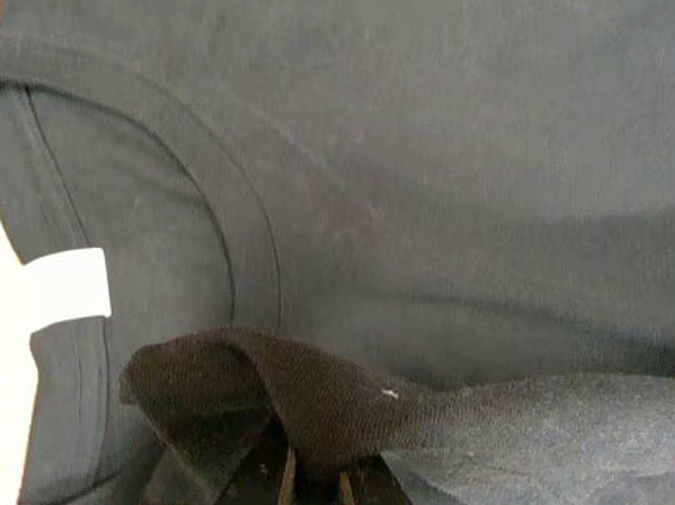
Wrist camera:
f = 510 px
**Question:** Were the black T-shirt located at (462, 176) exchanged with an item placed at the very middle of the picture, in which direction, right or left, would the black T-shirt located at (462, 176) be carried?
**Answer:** Left

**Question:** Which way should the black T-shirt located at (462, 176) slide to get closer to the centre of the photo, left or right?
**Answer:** Left

